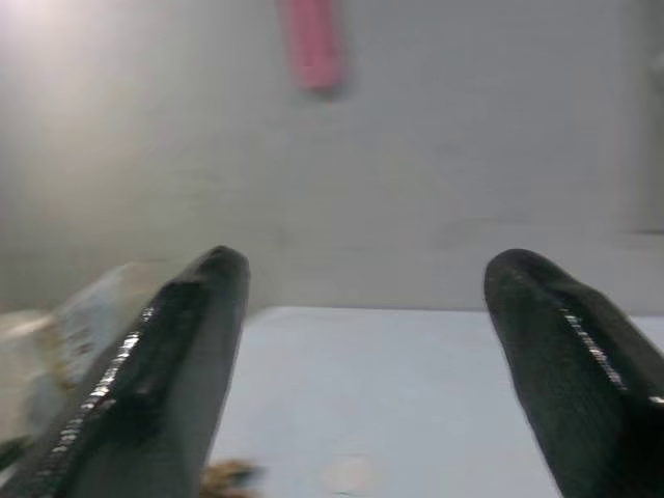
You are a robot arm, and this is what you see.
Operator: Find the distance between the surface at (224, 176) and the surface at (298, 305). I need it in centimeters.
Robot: About 32.2 cm.
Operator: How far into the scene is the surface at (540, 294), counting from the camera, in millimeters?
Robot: Close to 77 mm.
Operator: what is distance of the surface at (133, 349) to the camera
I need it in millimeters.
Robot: Maybe 60 mm.
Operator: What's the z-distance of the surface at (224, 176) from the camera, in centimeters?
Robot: Somewhere near 91.2 cm.
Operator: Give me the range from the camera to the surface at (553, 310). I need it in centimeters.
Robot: Depth: 7.2 cm.
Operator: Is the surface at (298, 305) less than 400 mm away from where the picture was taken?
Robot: no
